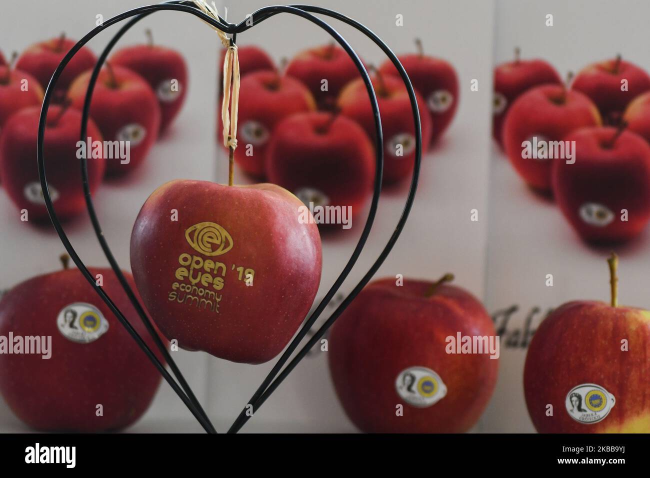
distance camera to the apple sticker seen at (x=81, y=322):
46 centimetres
distance the apple stem seen at (x=613, y=278) to the apple sticker seen at (x=81, y=322):
26 centimetres
the apple stem seen at (x=613, y=278) camera distance:
46 centimetres
